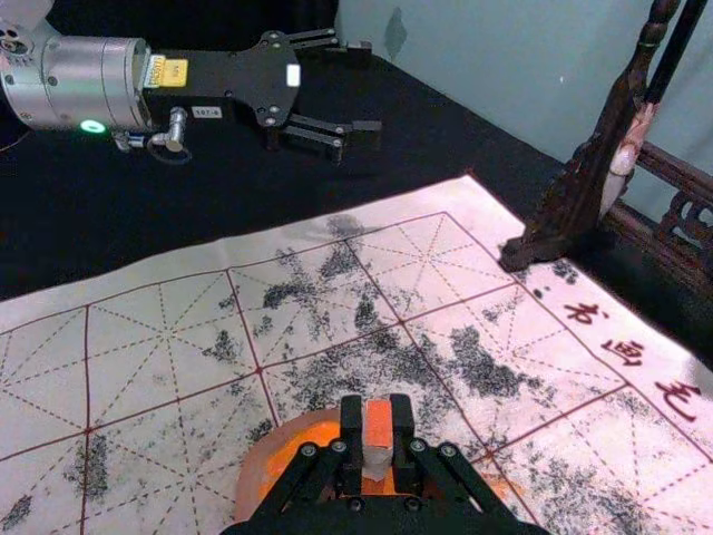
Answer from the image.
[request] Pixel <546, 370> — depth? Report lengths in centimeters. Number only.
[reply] 27
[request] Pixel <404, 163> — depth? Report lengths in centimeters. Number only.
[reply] 46
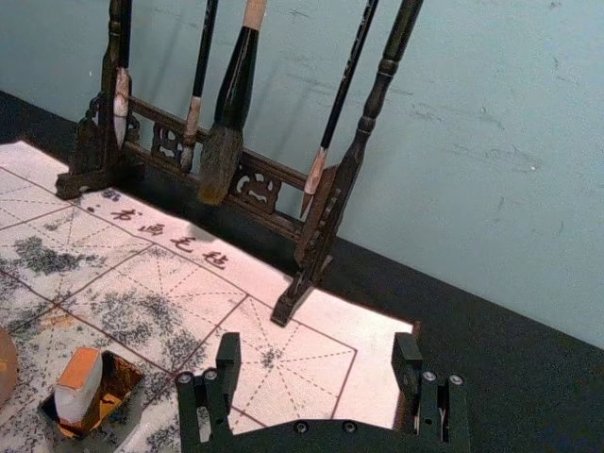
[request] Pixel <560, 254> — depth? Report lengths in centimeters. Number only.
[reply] 38
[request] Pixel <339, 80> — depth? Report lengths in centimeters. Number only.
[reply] 39
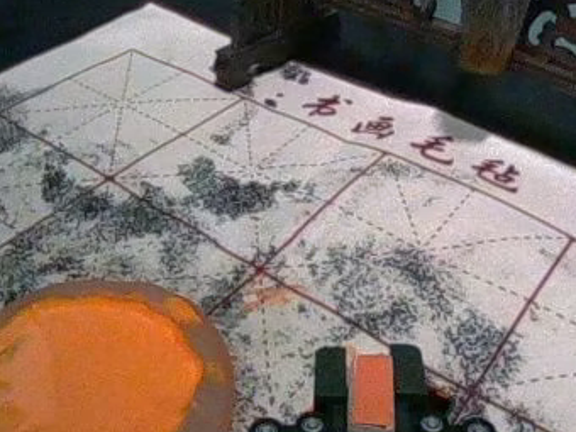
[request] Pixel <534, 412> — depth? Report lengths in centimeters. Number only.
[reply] 23
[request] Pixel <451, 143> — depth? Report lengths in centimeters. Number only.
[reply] 35
